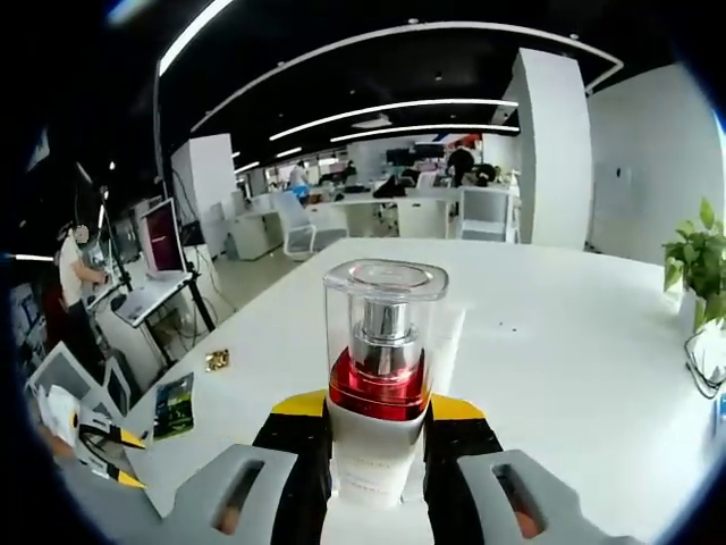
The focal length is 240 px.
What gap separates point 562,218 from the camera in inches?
77.46

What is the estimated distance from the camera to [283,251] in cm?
360.1

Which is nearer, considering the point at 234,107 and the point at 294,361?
the point at 294,361

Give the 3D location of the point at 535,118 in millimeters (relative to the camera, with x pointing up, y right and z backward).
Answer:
(1694, 1611, -1602)

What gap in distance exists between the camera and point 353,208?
297.9 centimetres

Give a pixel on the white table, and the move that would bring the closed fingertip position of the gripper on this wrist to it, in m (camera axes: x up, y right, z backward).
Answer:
(567, 341), offset (-0.059, 0.374, -0.238)

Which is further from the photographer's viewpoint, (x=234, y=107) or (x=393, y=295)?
(x=234, y=107)

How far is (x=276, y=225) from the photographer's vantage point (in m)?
3.529

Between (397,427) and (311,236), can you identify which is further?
(311,236)

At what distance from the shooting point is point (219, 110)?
8.181 ft

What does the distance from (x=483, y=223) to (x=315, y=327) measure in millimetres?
1703

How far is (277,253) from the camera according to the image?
3557 millimetres

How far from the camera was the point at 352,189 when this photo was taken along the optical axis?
10.126 ft

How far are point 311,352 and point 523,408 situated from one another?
1.272 ft

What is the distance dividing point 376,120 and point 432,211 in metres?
3.886

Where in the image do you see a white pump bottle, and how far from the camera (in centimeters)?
[383,341], 7.7 centimeters

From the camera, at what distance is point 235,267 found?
327.5 centimetres

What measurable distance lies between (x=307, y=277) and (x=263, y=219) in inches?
127.05

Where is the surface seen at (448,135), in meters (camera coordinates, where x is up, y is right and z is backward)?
(3.508, 1.665, -4.692)
